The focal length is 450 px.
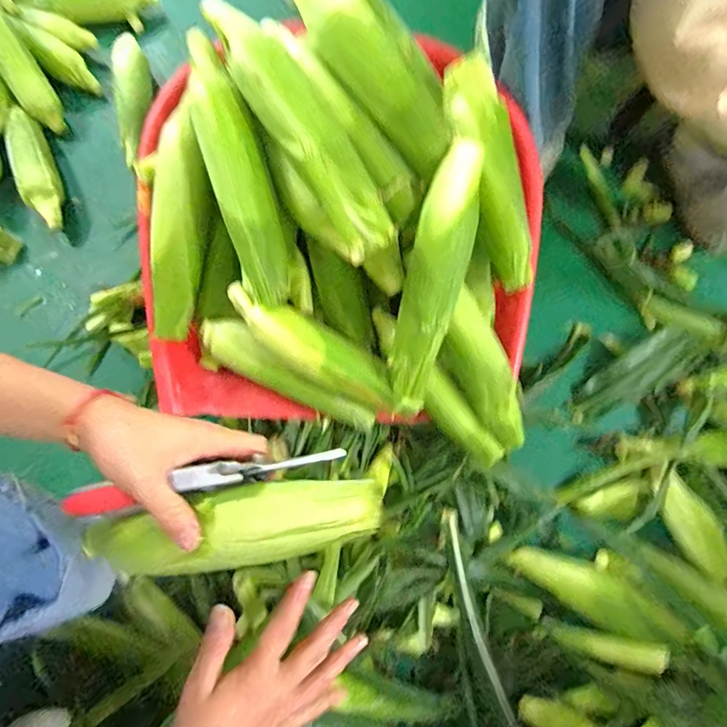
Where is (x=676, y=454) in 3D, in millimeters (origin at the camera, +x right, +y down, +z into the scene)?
(413, 120, 597)

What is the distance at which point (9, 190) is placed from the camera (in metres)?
0.678

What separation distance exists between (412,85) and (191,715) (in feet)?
1.809

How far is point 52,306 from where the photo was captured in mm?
664

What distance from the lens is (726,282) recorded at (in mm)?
716

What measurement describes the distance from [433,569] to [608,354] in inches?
15.74

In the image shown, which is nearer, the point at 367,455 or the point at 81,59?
the point at 367,455

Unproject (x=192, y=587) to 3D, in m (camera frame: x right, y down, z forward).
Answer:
(-0.186, 0.243, 0.491)

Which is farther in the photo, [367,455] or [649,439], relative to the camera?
[649,439]

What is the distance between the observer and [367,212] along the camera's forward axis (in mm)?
393

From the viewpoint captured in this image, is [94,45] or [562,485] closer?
[562,485]

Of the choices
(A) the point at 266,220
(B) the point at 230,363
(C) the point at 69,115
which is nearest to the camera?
(A) the point at 266,220

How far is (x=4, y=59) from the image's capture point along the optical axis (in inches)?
27.41

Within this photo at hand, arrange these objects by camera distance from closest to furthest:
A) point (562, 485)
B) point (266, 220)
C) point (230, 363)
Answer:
point (266, 220), point (230, 363), point (562, 485)

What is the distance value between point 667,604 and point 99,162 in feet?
3.276

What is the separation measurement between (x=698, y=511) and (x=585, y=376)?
0.217m

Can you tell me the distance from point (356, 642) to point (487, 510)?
275 mm

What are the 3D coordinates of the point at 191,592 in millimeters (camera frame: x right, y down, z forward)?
(-186, 248, 489)

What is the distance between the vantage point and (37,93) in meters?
0.718

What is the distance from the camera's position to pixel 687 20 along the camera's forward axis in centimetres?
41.3

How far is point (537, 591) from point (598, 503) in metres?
0.148

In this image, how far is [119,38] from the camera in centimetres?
76.4

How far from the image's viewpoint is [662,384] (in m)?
0.660
